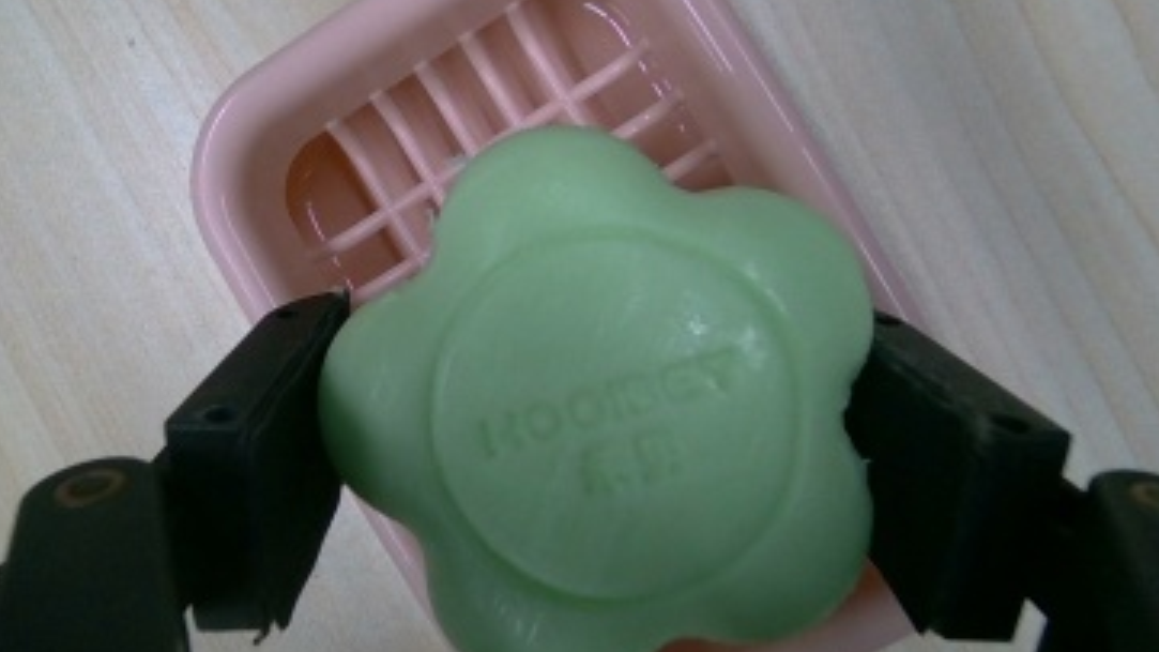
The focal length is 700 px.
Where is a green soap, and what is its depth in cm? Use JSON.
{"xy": [585, 393], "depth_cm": 6.7}
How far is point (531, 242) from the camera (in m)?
0.07
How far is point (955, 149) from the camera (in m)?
0.13
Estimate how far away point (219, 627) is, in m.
0.07
